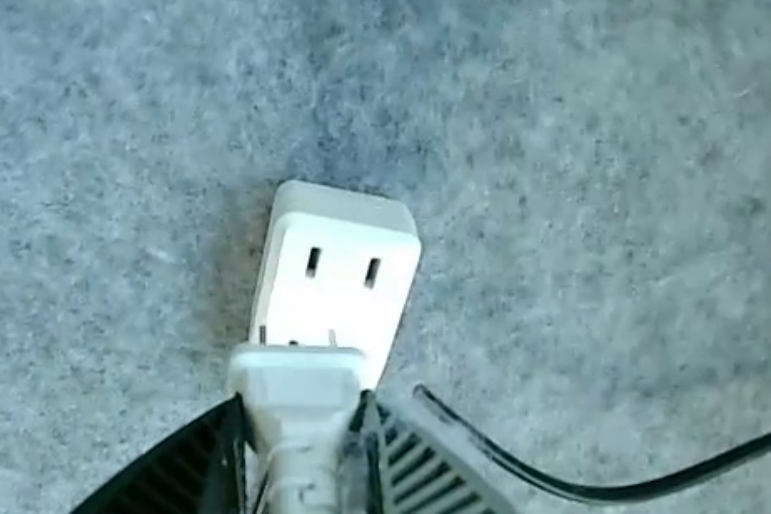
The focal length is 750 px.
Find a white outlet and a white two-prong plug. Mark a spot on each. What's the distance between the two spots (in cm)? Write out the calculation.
White outlet: at (341, 261), depth ≈ 14.9 cm
White two-prong plug: at (297, 403), depth ≈ 12.5 cm
Difference in the image plane ≈ 2.7 cm
Depth difference = 14.9 - 12.5 = 2.4 cm
Total distance = √(difference in the image plane² + depth difference²) = √(2.7² + 2.4²) = 3.6 cm
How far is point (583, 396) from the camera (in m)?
0.191
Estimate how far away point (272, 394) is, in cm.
12.7
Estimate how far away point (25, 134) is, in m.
0.155
